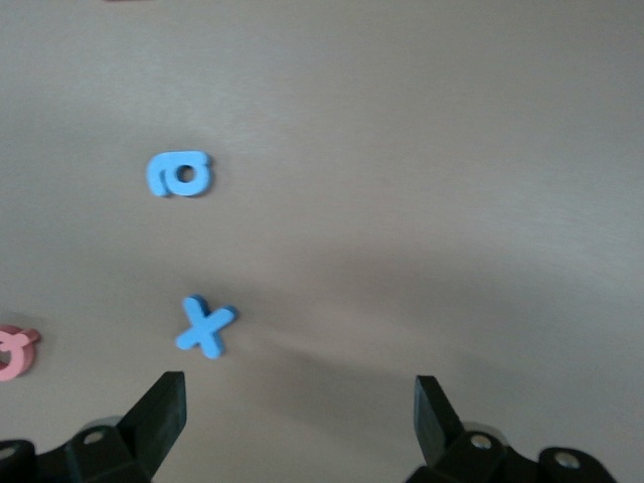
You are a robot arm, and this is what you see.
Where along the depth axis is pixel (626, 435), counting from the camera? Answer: 0.231 m
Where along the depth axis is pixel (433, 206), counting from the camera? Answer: 0.216 m
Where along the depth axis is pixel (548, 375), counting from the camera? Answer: 0.228 m
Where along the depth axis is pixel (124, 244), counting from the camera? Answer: 0.224 m
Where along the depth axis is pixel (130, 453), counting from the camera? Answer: 0.103 m
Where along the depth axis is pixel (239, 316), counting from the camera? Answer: 0.228 m
